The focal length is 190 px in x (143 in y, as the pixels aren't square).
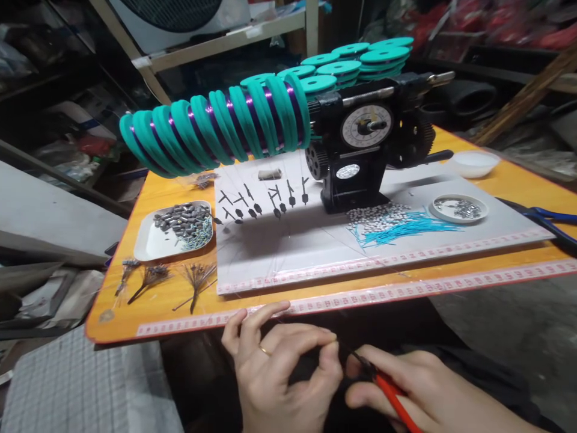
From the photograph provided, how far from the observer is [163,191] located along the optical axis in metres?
0.401

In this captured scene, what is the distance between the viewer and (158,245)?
0.303m

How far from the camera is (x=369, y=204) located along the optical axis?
0.294m

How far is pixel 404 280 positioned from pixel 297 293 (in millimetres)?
126

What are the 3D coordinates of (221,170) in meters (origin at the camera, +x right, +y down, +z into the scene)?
(-0.150, -0.134, 0.403)

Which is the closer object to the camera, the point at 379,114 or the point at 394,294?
the point at 379,114

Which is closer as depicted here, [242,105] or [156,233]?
[242,105]

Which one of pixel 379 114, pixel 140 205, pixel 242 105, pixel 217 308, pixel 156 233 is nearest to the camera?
pixel 242 105

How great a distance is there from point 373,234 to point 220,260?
0.690 feet

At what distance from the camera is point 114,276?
0.887 ft

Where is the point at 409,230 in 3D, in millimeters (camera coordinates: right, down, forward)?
(149, 23, 265)

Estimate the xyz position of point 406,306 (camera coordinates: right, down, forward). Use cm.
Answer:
(18.1, 18.9, 33.3)

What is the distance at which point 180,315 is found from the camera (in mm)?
230

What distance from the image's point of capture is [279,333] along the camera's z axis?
0.571 feet

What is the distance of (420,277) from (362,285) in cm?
6.5

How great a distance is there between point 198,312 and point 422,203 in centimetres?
35.6

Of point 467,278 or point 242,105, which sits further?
point 467,278

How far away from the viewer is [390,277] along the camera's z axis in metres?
0.246

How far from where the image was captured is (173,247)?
29.7 cm

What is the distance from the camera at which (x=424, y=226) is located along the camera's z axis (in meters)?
0.269

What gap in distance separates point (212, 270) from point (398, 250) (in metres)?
0.244

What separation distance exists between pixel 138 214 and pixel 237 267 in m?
0.288

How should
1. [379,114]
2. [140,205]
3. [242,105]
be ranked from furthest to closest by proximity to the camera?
1. [140,205]
2. [379,114]
3. [242,105]
